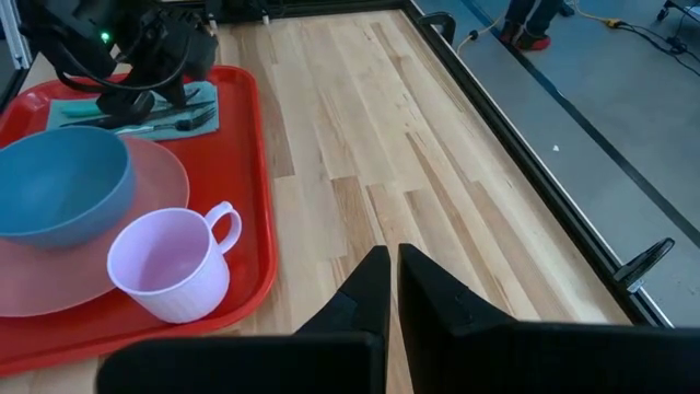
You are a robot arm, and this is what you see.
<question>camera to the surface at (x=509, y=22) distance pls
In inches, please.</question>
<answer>It's about 101.3 inches away.</answer>
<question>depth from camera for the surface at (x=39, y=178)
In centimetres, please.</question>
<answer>Roughly 40.4 centimetres.</answer>
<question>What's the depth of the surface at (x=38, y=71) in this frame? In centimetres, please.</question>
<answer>59.4 centimetres.</answer>
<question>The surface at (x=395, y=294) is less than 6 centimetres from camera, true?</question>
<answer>No</answer>
